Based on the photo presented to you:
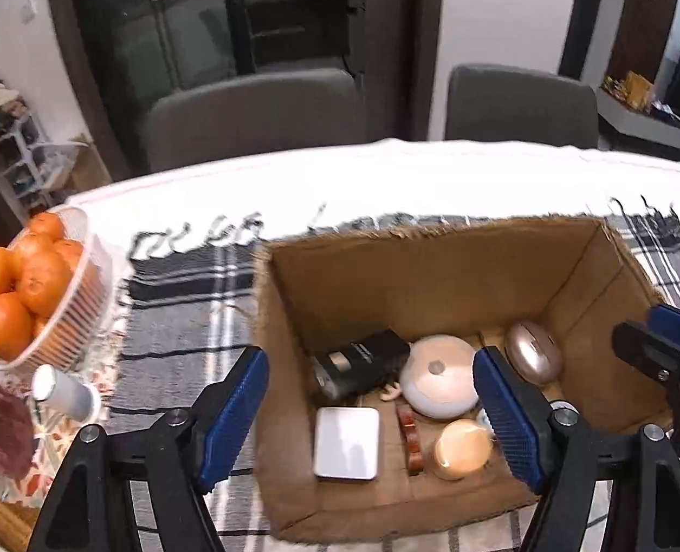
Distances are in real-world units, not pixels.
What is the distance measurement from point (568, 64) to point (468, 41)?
190.8 centimetres

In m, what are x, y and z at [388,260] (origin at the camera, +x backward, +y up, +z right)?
(-0.191, 0.009, 0.028)

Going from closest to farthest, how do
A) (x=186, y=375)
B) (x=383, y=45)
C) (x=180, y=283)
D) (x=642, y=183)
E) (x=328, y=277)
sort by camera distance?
1. (x=328, y=277)
2. (x=186, y=375)
3. (x=180, y=283)
4. (x=642, y=183)
5. (x=383, y=45)

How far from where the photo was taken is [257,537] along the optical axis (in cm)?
19.9

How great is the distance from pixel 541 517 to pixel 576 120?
732mm

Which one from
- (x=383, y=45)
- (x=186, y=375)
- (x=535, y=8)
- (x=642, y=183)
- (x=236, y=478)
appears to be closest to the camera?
(x=236, y=478)

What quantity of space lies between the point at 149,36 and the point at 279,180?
1207mm

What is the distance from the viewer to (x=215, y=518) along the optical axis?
20.8 cm

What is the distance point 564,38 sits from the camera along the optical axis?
0.897 metres

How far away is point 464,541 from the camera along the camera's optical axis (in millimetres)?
185

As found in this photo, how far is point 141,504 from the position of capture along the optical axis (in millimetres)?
209

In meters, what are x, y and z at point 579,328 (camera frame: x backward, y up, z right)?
(-0.218, -0.045, 0.193)

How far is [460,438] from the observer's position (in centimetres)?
19.7

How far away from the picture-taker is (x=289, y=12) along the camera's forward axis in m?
2.254

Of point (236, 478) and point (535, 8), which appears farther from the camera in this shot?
point (535, 8)

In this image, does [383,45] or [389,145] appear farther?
[383,45]

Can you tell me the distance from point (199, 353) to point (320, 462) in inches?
6.39

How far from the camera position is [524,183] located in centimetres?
42.2

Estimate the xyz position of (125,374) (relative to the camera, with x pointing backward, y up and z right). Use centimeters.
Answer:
(-28.5, -10.4, -22.6)

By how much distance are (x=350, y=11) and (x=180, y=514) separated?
155.4 centimetres

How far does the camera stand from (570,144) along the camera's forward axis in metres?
0.520

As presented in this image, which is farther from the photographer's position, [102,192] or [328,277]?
[102,192]

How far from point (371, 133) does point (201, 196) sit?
134.5 cm
